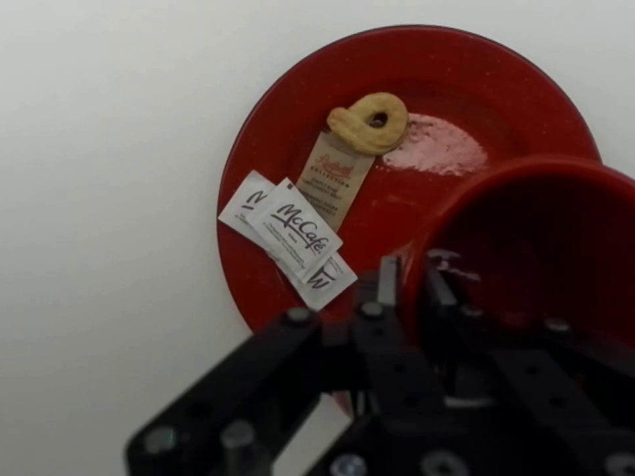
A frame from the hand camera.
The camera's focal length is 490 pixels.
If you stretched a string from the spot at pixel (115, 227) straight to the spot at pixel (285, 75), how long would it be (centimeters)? Best guess: 16.8 centimeters.
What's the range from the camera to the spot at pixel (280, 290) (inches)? Around 13.7 inches.
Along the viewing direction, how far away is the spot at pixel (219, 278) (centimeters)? Around 36.1 centimeters.
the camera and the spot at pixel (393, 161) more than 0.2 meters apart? Yes
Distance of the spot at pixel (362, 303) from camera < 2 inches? No
